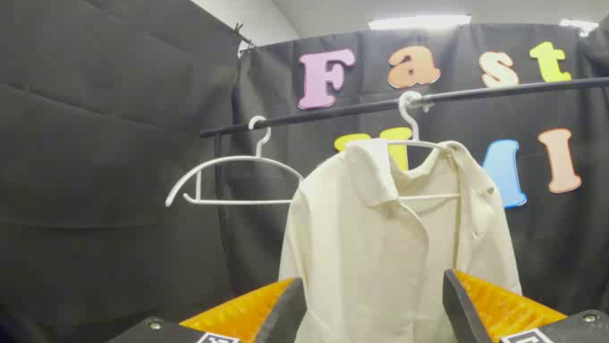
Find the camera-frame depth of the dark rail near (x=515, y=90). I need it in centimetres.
The dark rail near (x=515, y=90) sits about 37 centimetres away.
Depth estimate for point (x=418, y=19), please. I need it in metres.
Somewhere near 2.54 metres.
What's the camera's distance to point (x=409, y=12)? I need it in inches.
97 inches.
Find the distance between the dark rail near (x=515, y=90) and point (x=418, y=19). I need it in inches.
Estimated: 114 inches.
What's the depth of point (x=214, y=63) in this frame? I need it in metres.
Somewhere near 1.28 metres.
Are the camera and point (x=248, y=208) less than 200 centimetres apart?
Yep
